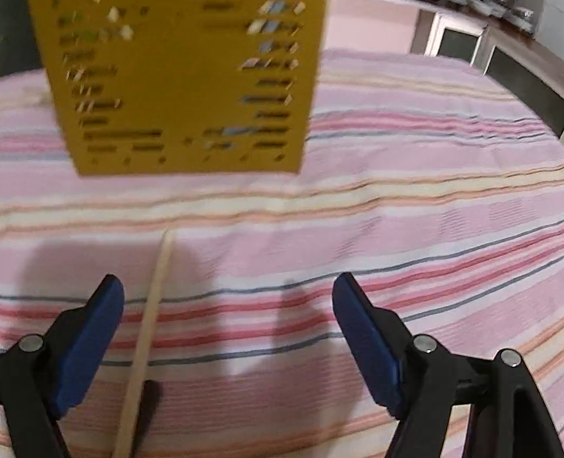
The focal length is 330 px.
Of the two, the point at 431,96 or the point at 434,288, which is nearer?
the point at 434,288

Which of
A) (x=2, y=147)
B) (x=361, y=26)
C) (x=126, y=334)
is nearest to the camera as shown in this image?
(x=126, y=334)

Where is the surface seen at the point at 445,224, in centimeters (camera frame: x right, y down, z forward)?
(10.7, 0.0, 19.8)

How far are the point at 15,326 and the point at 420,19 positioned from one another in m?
1.366

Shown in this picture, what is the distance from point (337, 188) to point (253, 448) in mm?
154

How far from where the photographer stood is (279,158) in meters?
0.207

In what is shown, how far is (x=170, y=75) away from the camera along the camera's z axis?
0.149 metres

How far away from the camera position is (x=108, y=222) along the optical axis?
6.54 inches

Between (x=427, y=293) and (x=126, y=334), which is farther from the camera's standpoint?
(x=427, y=293)

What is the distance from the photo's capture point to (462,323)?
0.156 m

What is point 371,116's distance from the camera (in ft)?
0.862

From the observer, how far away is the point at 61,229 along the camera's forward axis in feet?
0.515

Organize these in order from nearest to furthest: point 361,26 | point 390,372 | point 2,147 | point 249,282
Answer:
point 390,372 → point 249,282 → point 2,147 → point 361,26

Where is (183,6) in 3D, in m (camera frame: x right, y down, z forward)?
(-0.042, -0.102, 0.122)

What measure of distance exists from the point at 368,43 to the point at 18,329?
1.217 metres

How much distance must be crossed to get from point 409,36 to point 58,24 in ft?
4.173

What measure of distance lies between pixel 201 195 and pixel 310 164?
0.251 feet

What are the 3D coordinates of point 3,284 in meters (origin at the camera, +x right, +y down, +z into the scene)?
(-0.144, 0.035, 0.128)

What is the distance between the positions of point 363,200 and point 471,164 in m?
0.125

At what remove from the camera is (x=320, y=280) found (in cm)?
16.3

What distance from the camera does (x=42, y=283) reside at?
0.135m

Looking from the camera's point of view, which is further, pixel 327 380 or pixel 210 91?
pixel 210 91

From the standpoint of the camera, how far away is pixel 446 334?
152 millimetres
